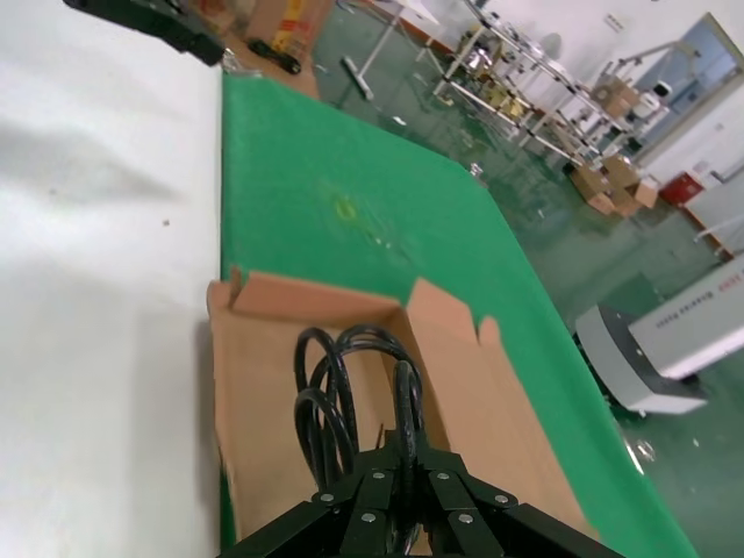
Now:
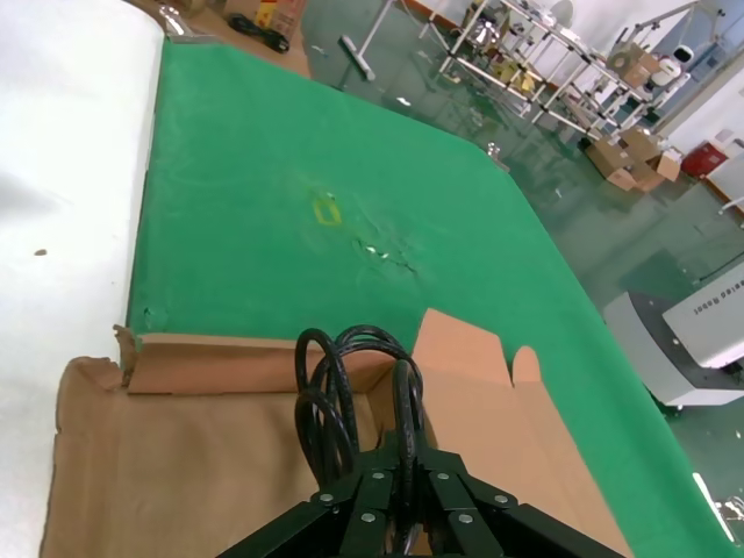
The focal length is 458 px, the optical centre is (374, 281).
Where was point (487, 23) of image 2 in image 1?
[481, 51]
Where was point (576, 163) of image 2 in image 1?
[560, 186]
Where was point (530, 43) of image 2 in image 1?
[521, 71]
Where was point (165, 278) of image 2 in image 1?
[242, 246]
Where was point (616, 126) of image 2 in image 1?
[598, 153]
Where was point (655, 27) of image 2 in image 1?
[637, 63]
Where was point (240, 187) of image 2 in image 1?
[285, 188]
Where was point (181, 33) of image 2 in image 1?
[234, 68]
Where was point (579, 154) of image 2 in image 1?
[563, 178]
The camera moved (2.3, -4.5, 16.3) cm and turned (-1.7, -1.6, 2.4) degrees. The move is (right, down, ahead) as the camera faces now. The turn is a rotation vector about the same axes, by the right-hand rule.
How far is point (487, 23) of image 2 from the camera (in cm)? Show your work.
In image 1: (481, 51)
Lens distortion: small
Without the rotation = (481, 51) rotated by (1.7, 1.6, -2.4) degrees = (486, 27)
Parallax in y = 27 - 23 = 4 px, too small to triangulate
Estimated depth ≈ 446.8 cm
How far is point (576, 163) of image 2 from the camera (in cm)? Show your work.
In image 1: (560, 186)
Lens distortion: small
Without the rotation = (560, 186) rotated by (1.7, 1.6, -2.4) degrees = (572, 162)
Parallax in x = 572 - 576 = -4 px, too small to triangulate
Estimated depth ≈ 432.0 cm
